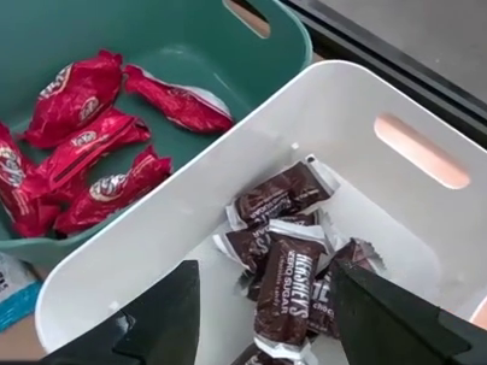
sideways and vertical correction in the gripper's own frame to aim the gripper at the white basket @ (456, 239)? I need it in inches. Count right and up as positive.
[4.2, -1.2]

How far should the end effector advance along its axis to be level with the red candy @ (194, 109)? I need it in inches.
6.7

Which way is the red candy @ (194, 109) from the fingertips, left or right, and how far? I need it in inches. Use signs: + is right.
-1.6

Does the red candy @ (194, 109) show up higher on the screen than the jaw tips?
yes

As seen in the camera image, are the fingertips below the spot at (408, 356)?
no

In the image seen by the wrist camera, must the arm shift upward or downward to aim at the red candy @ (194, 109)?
up

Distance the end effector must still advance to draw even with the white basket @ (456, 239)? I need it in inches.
3.9

